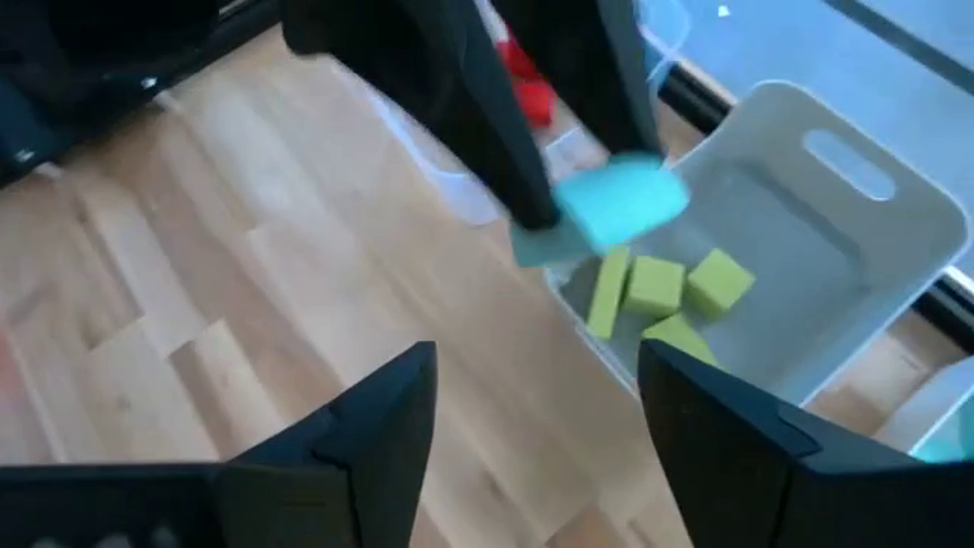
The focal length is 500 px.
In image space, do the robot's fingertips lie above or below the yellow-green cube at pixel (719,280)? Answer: Below
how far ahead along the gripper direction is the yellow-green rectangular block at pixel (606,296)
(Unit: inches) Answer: 7.2 in
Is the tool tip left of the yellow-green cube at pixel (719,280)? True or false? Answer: True
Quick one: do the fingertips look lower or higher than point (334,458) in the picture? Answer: Higher
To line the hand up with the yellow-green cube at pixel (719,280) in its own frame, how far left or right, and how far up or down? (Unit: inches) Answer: Right by 5.0 in, down by 2.1 in
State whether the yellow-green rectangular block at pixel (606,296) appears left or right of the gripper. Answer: Right
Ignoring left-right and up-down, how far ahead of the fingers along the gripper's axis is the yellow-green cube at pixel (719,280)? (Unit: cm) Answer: 18.7 cm
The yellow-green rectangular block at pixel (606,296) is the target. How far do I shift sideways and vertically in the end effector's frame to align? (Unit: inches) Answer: Right by 2.2 in, down by 2.5 in
